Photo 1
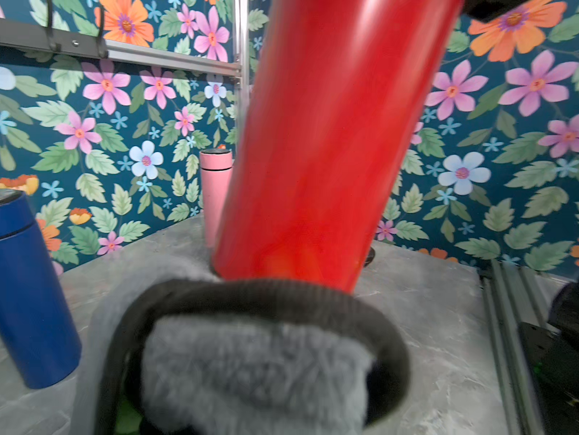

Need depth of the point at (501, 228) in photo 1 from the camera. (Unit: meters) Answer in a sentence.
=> The camera is 0.586m from the point at (501, 228) in photo 1.
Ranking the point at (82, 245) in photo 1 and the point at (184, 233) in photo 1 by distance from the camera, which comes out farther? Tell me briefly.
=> the point at (184, 233) in photo 1
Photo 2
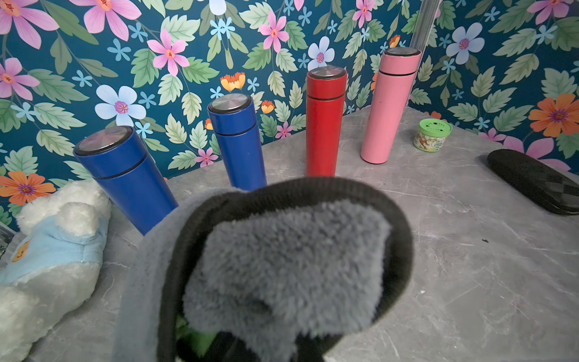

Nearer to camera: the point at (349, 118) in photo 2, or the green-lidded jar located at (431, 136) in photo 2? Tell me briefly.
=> the green-lidded jar located at (431, 136) in photo 2
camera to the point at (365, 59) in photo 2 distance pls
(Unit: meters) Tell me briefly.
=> Maybe 0.624m.
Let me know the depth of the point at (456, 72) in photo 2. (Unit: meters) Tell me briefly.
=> Approximately 0.597m.
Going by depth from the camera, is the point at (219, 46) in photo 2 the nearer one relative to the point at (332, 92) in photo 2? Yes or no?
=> No.
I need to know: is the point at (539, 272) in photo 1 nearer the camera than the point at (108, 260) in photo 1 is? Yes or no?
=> No.
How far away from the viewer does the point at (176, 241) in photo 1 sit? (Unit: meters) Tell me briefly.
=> Somewhere near 0.595m.
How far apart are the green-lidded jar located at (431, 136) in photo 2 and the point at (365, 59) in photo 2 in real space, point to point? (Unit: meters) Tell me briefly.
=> Looks like 0.305m.
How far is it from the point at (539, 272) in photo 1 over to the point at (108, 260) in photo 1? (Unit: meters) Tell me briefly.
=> Straight line: 0.936m.
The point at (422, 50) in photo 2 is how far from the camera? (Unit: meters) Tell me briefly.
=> 0.649m from the camera.
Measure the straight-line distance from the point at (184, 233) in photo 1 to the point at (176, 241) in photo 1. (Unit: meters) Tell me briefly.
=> Around 0.041m, point to point.
